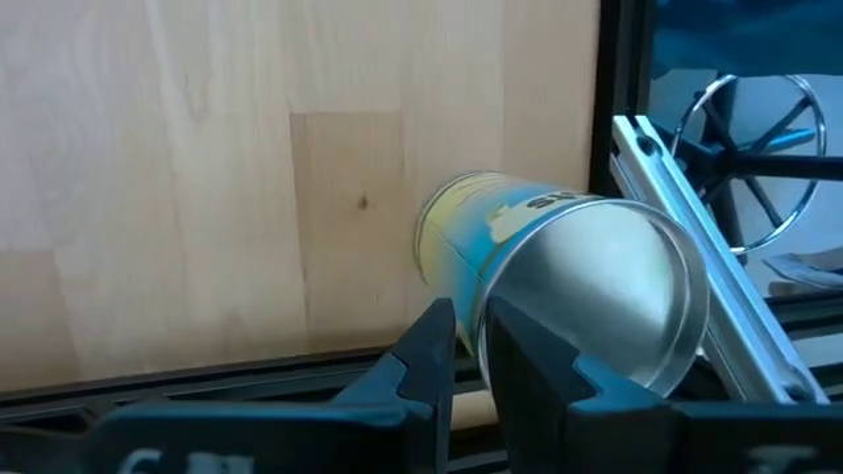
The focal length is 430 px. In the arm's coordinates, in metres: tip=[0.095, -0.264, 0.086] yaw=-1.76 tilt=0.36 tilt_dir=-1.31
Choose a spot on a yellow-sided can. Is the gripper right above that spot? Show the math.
Yellow-sided can: at (528, 231)
Where the gripper would land: (381, 243)
Error right in the picture ≈ 0.019 m
Error up in the picture ≈ 0.021 m
Picture right, in the arm's axes = (cos(yaw), sin(yaw)) = (cos(-1.76), sin(-1.76)) = (-0.188, -0.982)
Picture up, in the arm's axes = (-sin(yaw), cos(yaw)) = (0.982, -0.188)
Move = error right × picture right + error up × picture up = 0.019 × (-0.188, -0.982) + 0.021 × (0.982, -0.188) = (0.017, -0.023) m
Target = tip + move = (0.095, -0.264) + (0.017, -0.023) = (0.112, -0.287) m
Distance to move = √(0.017² + (-0.023)²) = 0.029 m
Lined up (within 0.02 m)? 0.029 ≥ 0.02, so no
